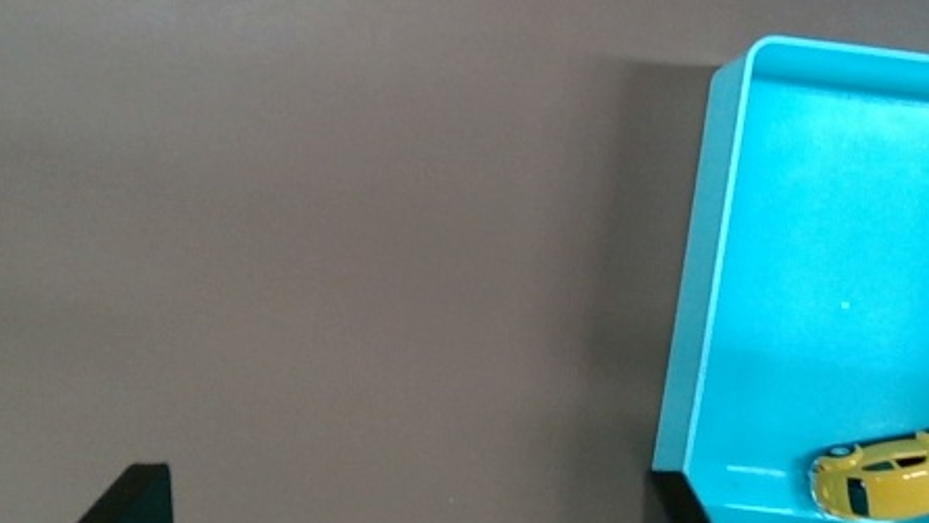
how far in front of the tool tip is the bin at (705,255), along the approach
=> 30.9 centimetres
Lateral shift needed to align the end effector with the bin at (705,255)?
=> Right by 15.3 centimetres
